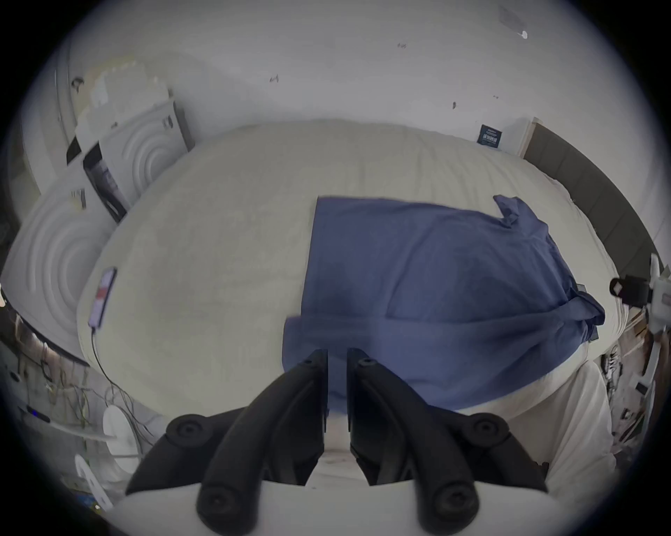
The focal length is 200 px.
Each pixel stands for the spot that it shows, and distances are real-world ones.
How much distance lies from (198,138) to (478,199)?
1.511 metres

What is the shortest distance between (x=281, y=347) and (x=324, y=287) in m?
0.100

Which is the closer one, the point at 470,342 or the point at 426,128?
the point at 470,342

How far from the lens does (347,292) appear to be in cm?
27.0

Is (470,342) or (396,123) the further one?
(396,123)

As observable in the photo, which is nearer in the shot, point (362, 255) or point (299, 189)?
point (362, 255)

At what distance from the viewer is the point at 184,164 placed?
1.974ft

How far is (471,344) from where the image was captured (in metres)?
0.220

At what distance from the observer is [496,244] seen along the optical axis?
12.74 inches

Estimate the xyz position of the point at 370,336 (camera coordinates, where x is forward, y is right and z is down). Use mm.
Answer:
(232, 43, 84)

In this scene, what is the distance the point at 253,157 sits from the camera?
0.540 m

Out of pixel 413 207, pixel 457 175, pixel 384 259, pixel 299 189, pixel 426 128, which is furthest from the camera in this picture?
pixel 426 128

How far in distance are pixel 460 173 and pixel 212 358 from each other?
0.740 metres

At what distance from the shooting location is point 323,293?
0.885 ft

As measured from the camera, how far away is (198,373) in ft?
0.669

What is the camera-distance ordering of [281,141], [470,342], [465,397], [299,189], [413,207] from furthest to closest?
[281,141] → [299,189] → [413,207] → [470,342] → [465,397]

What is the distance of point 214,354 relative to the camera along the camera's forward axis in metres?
0.221

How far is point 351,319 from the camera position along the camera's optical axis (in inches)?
9.70

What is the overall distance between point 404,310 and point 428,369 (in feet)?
0.277

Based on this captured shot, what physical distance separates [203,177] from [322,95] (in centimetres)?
76.2

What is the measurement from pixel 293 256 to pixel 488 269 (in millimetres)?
339

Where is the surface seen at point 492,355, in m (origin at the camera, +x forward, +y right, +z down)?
(0.207, 0.222, 0.124)

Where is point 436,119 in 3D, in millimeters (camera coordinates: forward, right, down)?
(817, 567, -845)
